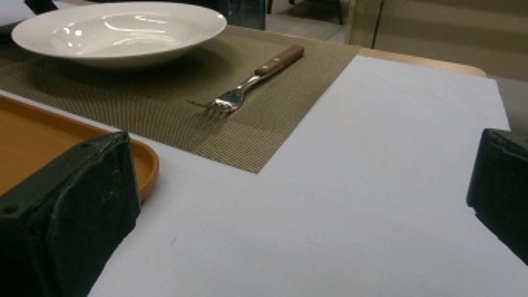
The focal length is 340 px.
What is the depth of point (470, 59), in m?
1.369
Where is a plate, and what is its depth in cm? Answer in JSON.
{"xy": [118, 33], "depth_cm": 41.5}
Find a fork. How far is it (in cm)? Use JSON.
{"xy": [250, 81], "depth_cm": 32.7}
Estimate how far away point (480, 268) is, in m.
0.163
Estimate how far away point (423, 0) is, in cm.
132.5
